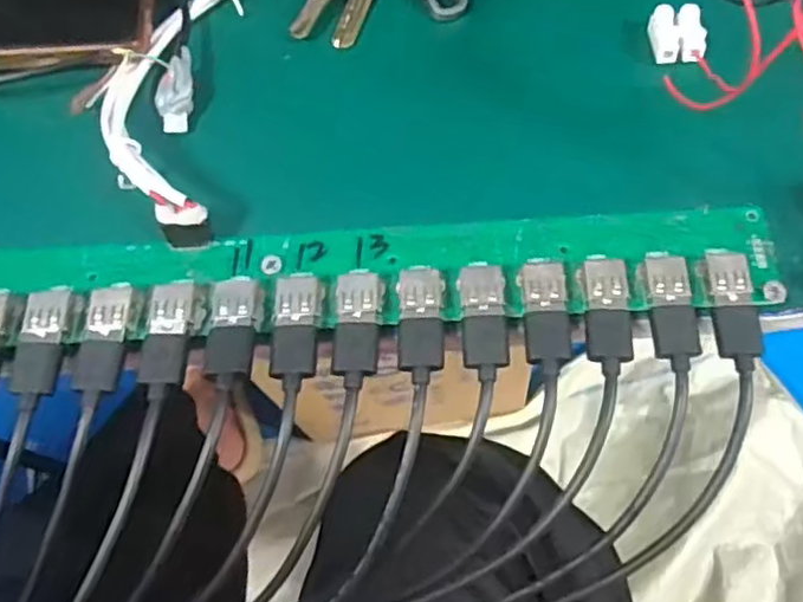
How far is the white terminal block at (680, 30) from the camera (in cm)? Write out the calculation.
Edge pixels: (668, 4), (668, 64)
True size ≈ 2.4 cm
Size in the image = 64 − 4 = 60 px
Focal length ≈ 730 px
Depth = focal length × true size ÷ size in the image = 730 × 2.4 ÷ 60 = 29.2 cm
